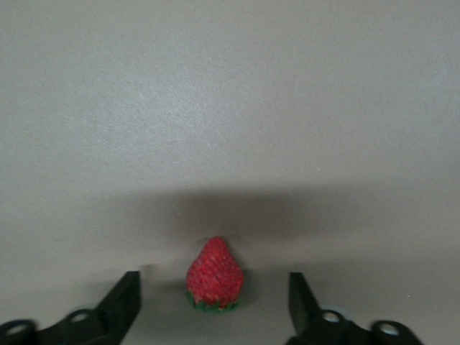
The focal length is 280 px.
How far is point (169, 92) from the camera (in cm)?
15.5
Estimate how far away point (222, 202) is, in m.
0.16
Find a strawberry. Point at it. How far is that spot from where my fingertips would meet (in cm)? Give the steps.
Where the fingertips would meet: pixel (214, 280), depth ≈ 16.4 cm
Strawberry: pixel (214, 276), depth ≈ 14.6 cm
Forward = object depth − fingertip depth = 14.6 − 16.4 = -1.8 cm
Right of the fingertips ≈ 0.1 cm
Down from the fingertips ≈ -0.9 cm
Straight-line distance = √(forward² + right² + down²) = √((-1.8)² + 0.1² + (-0.9)²) = 2.0 cm
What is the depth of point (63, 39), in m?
0.15
